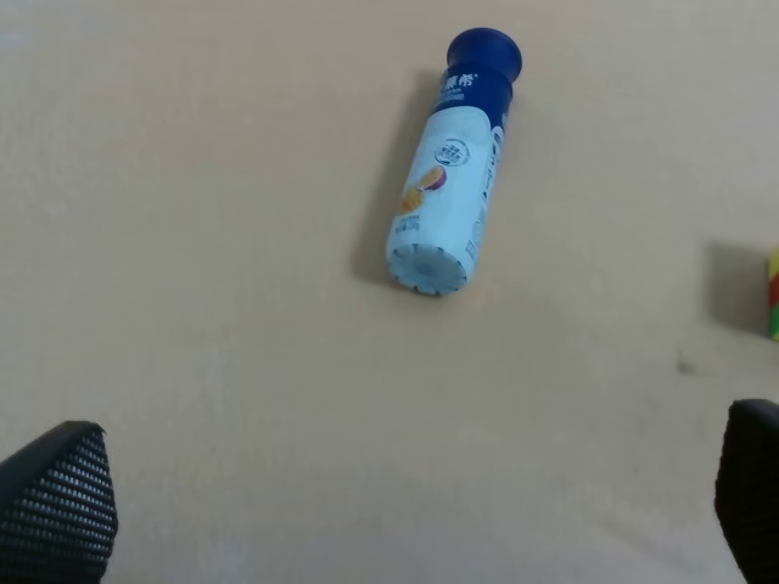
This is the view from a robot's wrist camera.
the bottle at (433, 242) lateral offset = Right: 0.021m
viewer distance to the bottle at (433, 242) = 0.380m
